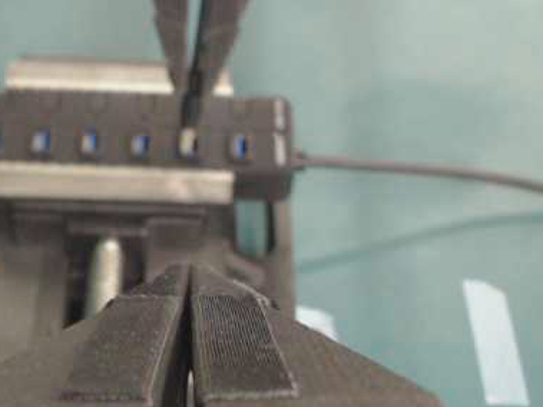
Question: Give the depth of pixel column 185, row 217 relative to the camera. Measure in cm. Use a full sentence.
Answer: As far as I can tell, pixel column 185, row 217 is 36.3 centimetres from the camera.

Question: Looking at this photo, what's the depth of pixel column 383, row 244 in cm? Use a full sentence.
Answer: The photo places pixel column 383, row 244 at a depth of 41.9 centimetres.

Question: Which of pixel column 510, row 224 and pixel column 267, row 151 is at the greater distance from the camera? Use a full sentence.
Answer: Of pixel column 510, row 224 and pixel column 267, row 151, the one farther from the camera is pixel column 510, row 224.

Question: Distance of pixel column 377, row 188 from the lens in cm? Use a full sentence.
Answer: From where the picture was taken, pixel column 377, row 188 is about 44.0 centimetres away.

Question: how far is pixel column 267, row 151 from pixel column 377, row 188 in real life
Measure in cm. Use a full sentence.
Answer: Pixel column 267, row 151 lies at a distance from pixel column 377, row 188 of about 8.3 centimetres.

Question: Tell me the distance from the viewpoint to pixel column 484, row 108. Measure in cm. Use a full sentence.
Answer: The distance between the lens and pixel column 484, row 108 is 48.2 centimetres.

